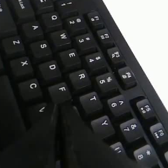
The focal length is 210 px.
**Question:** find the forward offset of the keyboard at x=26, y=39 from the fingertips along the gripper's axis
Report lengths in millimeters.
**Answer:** 65 mm

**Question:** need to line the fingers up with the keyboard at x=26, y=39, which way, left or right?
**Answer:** left

